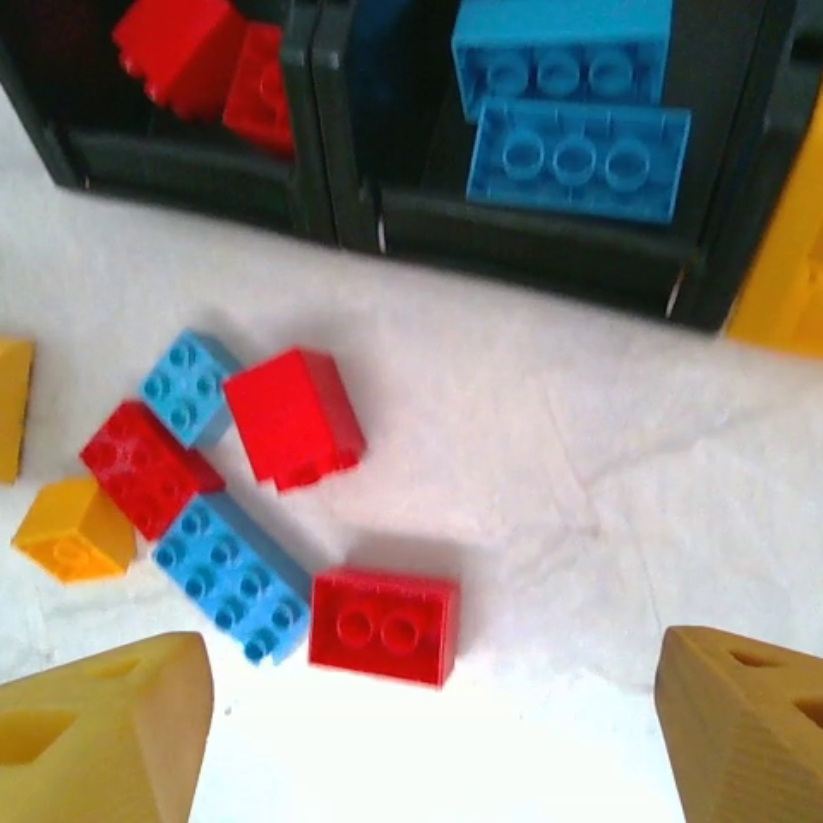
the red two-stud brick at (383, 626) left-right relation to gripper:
left
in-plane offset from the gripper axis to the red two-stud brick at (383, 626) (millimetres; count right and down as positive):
(-15, 91)
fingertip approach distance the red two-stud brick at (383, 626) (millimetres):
103
